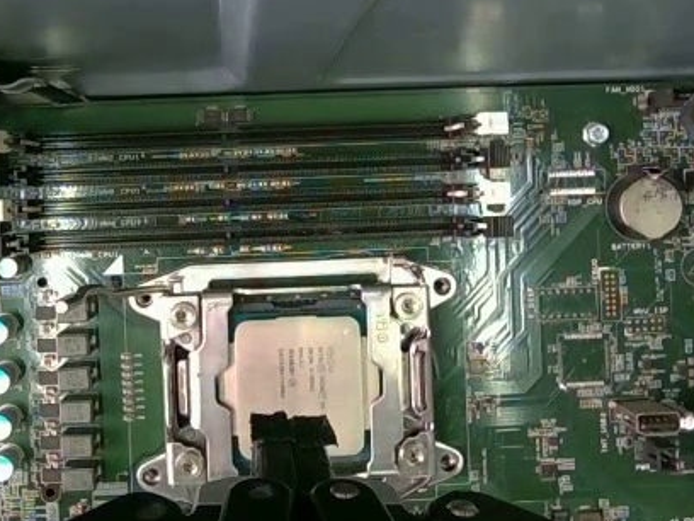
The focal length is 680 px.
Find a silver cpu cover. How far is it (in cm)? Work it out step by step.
Position in the image: (295, 361)
Edge pixels: (163, 384), (430, 374)
Size in the image = √((430 - 163)² + (384 - 374)²) = 267 px
Actual size ≈ 8.2 cm
Distance = focal length × actual size / size in the image = 680 × 8.2 / 267 = 20.9 cm
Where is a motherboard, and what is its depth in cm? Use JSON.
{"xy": [65, 302], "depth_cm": 20.4}
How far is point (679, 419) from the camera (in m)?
0.20
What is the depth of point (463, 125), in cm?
20.5
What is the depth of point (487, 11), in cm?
13.3
